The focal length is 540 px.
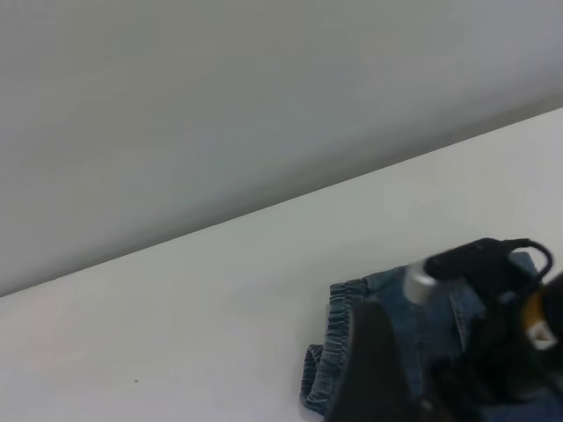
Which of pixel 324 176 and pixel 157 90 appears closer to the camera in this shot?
pixel 157 90

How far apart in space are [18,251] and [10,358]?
12.2cm

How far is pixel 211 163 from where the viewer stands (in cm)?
62.1

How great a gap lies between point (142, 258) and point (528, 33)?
1.721ft

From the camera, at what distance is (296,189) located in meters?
0.716

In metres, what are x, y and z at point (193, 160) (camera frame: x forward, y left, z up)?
(0.609, 0.105, 0.065)

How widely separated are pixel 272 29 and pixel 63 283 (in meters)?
0.385

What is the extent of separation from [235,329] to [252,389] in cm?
6.9

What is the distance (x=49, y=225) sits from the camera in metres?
0.616

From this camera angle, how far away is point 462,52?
0.616 meters

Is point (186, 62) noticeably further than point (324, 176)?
No

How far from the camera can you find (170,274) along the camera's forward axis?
63.2 centimetres

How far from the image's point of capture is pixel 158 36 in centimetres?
46.7

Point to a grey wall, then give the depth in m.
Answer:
(265, 105), 0.579 m

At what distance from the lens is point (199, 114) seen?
557 mm

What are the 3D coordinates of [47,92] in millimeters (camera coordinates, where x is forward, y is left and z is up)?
(479, 211, 110)

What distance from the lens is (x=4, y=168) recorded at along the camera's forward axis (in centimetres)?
53.2
